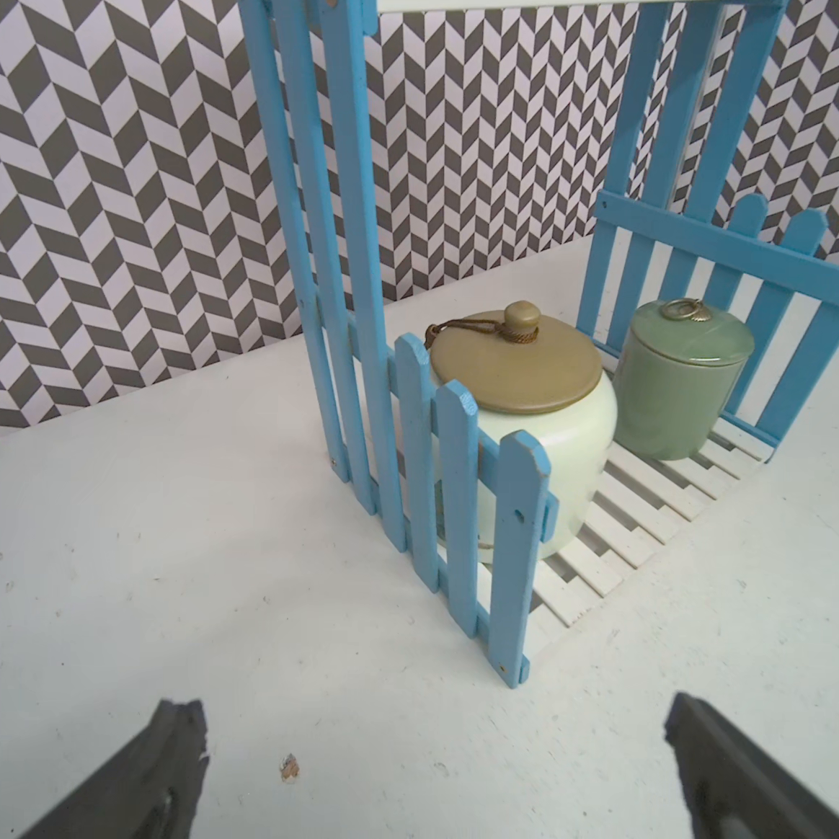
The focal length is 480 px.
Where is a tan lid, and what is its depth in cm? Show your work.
Pixel: (526, 375)
Edge pixels: (501, 311), (531, 413)
Span in the image = √((531 − 501)² + (413 − 311)²) = 106 px
Actual span ≈ 6.1 cm
Depth = focal length × actual span ÷ span in the image = 480 × 6.1 ÷ 106 = 27.6 cm
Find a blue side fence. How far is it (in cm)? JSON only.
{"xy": [300, 2], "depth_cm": 17.9}
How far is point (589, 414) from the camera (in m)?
0.270
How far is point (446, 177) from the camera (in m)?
0.575
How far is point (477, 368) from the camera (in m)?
0.280
